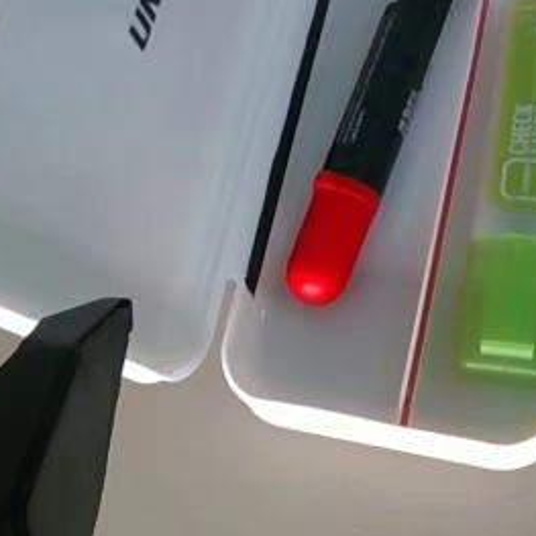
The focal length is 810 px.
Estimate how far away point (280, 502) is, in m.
0.206
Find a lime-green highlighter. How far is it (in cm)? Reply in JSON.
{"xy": [518, 288], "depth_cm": 19.4}
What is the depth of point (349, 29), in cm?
24.4
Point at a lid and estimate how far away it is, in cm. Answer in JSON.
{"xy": [88, 162], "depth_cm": 17.4}
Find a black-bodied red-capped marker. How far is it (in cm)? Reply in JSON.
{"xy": [351, 182], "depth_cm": 21.1}
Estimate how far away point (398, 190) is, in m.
0.222
